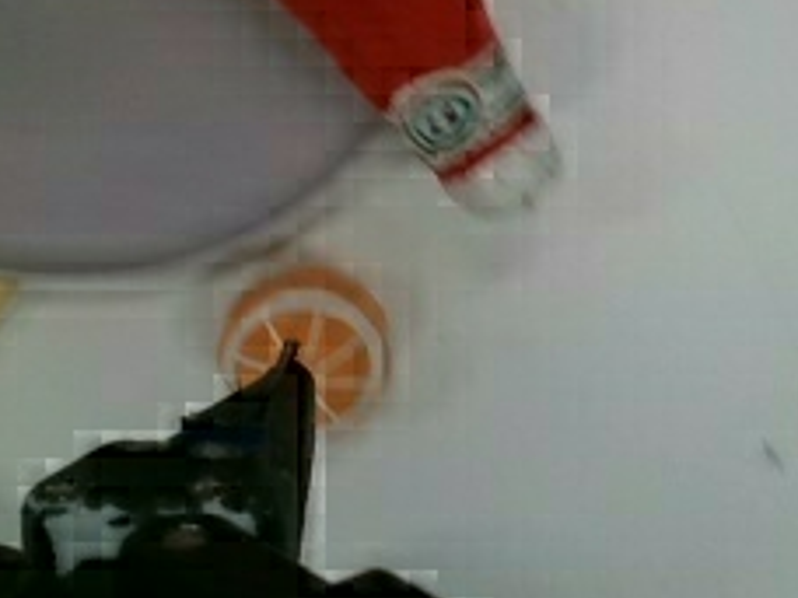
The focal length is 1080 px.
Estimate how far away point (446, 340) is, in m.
0.32
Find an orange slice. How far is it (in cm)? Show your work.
Pixel: (306, 305)
Edge pixels: (235, 301), (382, 374)
Size in pixels = sqrt((382 - 235)^2 + (374 - 301)^2) = 164 px
Physical size: about 5.0 cm
Depth = focal length * physical size / size in pixels = 1080 * 5.0 / 164 = 32.9 cm
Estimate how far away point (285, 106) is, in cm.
31.7
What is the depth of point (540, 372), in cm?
31.3
